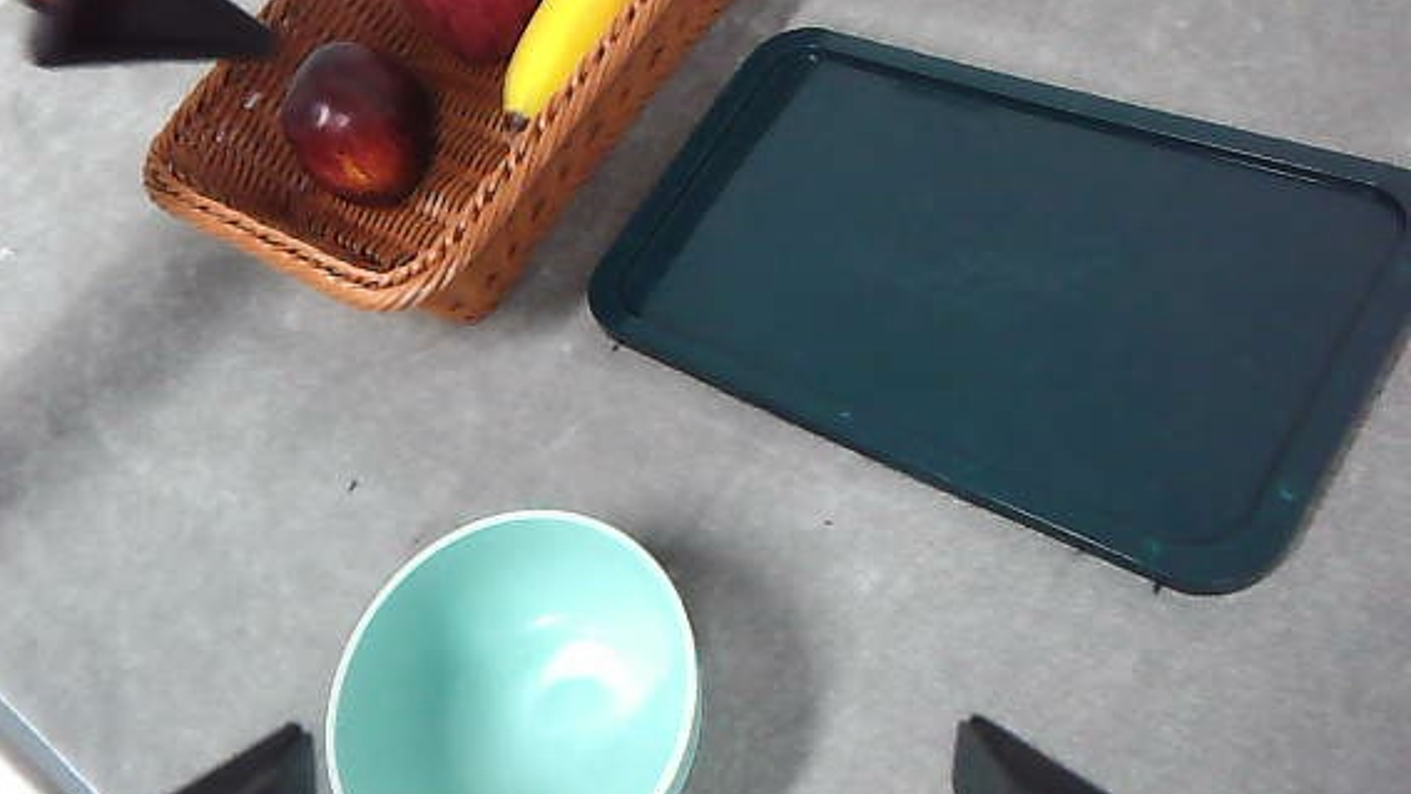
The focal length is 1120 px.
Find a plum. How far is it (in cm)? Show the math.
Location: (354, 118)
Edges: (320, 185), (397, 62)
Size in the image = √((397 − 320)² + (185 − 62)²) = 145 px
Physical size ≈ 6.3 cm
Depth = focal length × physical size / size in the image = 1120 × 6.3 / 145 = 48.7 cm
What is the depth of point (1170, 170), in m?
0.40
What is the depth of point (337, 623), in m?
0.43
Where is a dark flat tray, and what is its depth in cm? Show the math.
Location: (1014, 292)
Edges: (700, 121), (1365, 414)
Size in the image = √((1365 − 700)² + (414 − 121)²) = 727 px
Physical size ≈ 27.1 cm
Depth = focal length × physical size / size in the image = 1120 × 27.1 / 727 = 41.7 cm
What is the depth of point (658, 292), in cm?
45.0
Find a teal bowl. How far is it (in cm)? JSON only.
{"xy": [516, 705], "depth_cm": 38.7}
